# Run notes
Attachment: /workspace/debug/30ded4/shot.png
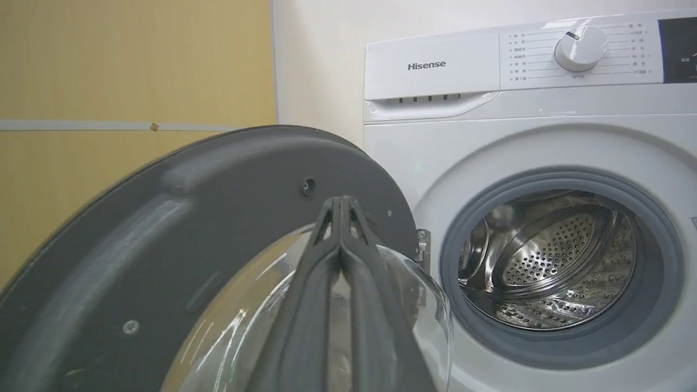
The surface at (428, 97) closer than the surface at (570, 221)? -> Yes
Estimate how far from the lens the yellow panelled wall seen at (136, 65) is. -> Maybe 22.8in.
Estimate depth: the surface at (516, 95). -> That's 14.3in.
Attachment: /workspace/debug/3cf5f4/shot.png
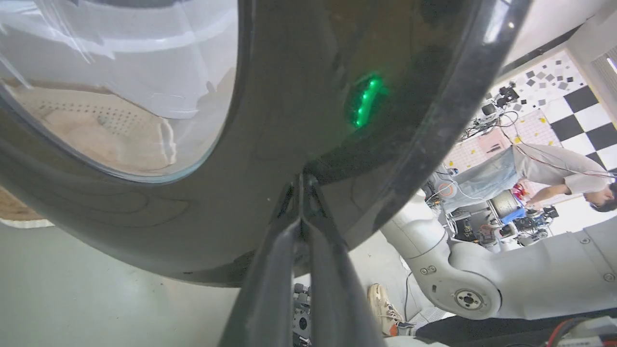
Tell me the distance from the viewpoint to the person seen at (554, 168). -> 70.9in.
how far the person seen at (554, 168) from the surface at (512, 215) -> 21.0in
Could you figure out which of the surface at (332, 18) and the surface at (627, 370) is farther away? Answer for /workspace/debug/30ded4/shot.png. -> I'd go with the surface at (332, 18).
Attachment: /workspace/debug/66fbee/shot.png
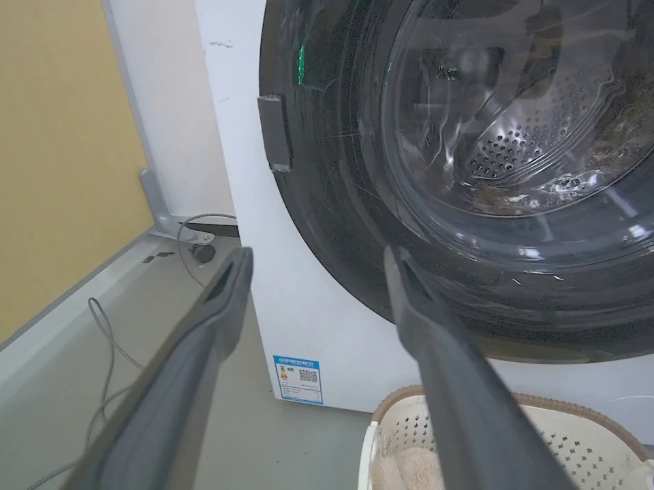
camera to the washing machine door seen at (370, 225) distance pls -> 12.8in from the camera.
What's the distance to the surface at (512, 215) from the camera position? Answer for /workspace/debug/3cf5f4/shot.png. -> About 82.7in from the camera.
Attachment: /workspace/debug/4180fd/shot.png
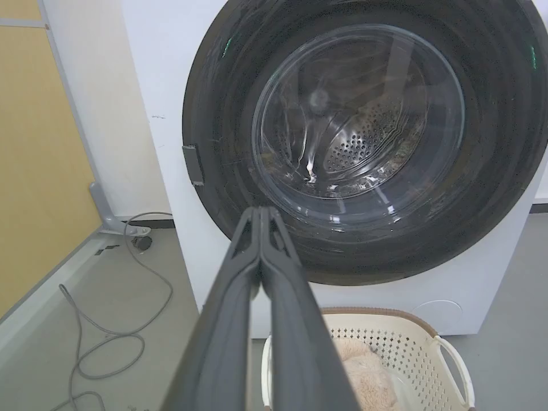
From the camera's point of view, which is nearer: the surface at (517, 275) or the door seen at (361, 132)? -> Looks like the door seen at (361, 132).
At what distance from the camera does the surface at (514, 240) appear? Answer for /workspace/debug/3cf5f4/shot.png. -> Roughly 84.9in from the viewpoint.
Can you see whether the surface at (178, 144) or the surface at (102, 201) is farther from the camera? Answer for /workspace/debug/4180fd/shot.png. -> The surface at (102, 201), by depth.
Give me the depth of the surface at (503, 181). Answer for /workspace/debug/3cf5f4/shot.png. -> Maybe 75.7in.
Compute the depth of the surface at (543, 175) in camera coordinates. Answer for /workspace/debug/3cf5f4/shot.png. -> About 73.0in.
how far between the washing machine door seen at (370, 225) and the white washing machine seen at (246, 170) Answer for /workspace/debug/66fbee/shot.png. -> Looks like 5.3in.
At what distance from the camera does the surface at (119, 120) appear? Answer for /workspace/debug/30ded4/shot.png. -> Looks like 22.2in.
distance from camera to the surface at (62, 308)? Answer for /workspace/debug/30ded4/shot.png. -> Its depth is about 5.1in.
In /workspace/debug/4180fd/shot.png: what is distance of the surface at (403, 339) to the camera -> 21.4in from the camera.
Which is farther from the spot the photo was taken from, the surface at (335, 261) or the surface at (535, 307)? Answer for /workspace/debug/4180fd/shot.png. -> That's the surface at (535, 307).
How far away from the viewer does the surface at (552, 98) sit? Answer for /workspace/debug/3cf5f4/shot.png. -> Somewhere near 114.2in.
